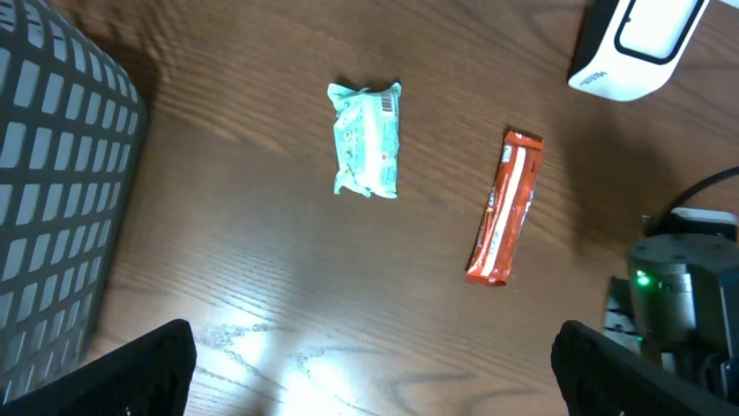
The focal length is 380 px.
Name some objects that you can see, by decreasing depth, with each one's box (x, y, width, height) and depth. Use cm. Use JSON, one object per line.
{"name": "red snack bar", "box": [466, 132, 78, 155], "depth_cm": 44.0}
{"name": "light blue packet", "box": [328, 82, 74, 117], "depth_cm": 38.5}
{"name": "gray plastic basket", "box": [0, 0, 147, 402], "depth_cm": 25.8}

